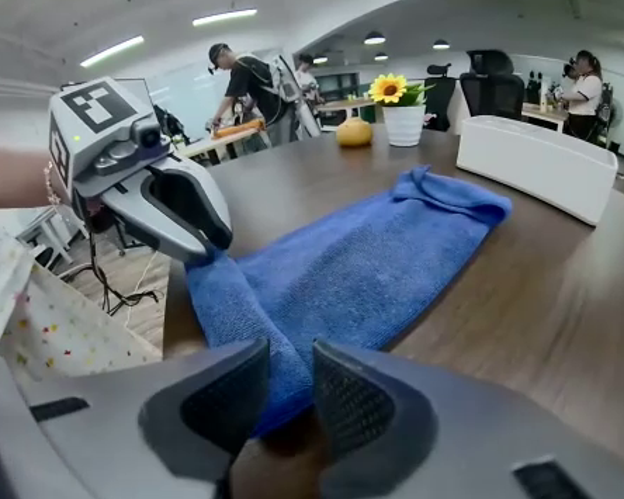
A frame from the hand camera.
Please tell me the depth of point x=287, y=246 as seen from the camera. 8.4 inches.
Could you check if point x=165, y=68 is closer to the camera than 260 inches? Yes.
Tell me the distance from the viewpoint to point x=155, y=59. 102.8 inches.
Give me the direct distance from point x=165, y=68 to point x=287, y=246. 208.9 inches.
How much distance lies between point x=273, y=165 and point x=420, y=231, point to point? 16.5 inches.
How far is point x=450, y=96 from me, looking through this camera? 71.6 inches.
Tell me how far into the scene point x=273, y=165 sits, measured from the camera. 20.0 inches.
